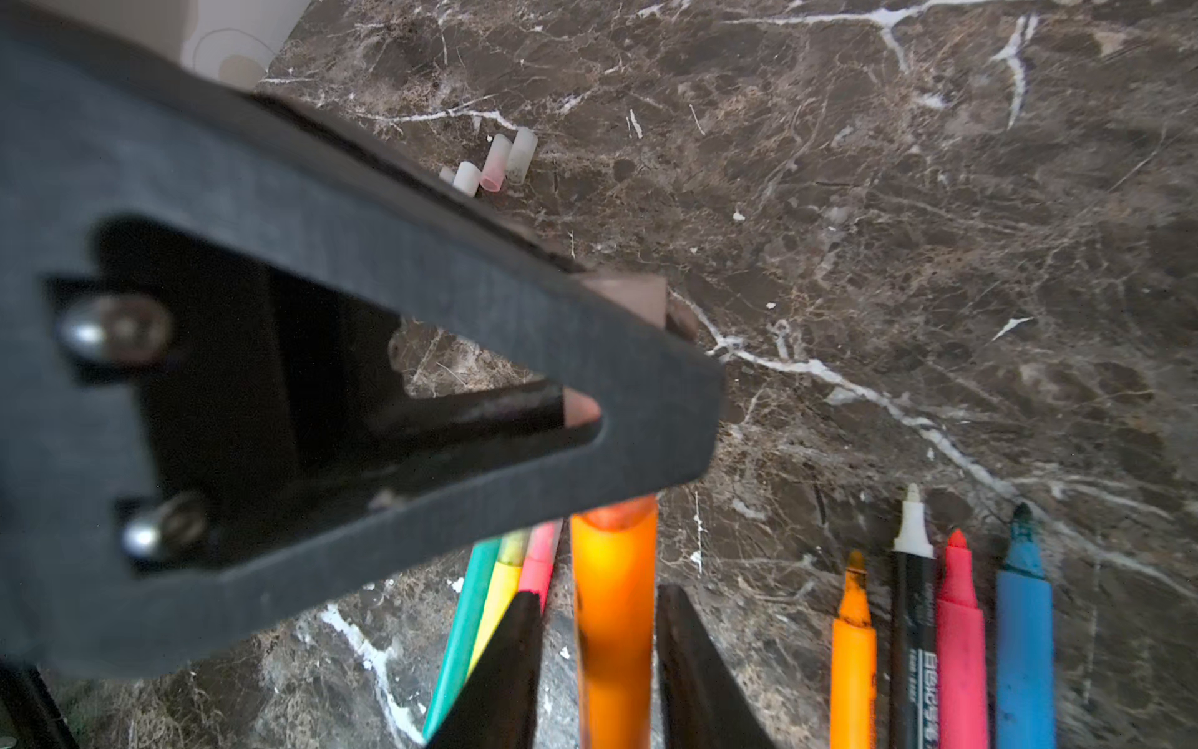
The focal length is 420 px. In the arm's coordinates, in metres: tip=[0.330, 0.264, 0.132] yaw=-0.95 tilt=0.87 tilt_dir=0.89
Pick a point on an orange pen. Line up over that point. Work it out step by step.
Orange pen: at (612, 662)
Where the gripper would land: (599, 612)
Offset right in the picture ≈ 0.007 m
Offset up in the picture ≈ -0.006 m
Picture right, in the arm's axes = (cos(yaw), sin(yaw)) = (cos(-0.95), sin(-0.95)) = (0.582, -0.813)
Picture up, in the arm's axes = (-sin(yaw), cos(yaw)) = (0.813, 0.582)
Move = offset right · picture right + offset up · picture up = 0.007 · (0.582, -0.813) + (-0.006) · (0.813, 0.582) = (-0.001, -0.009) m
Goal = tip + move = (0.330, 0.264) + (-0.001, -0.009) = (0.329, 0.255) m
Distance to move = √((-0.001)² + (-0.009)²) = 0.009 m
Already lined up (within 0.02 m)? 0.009 < 0.02, so yes
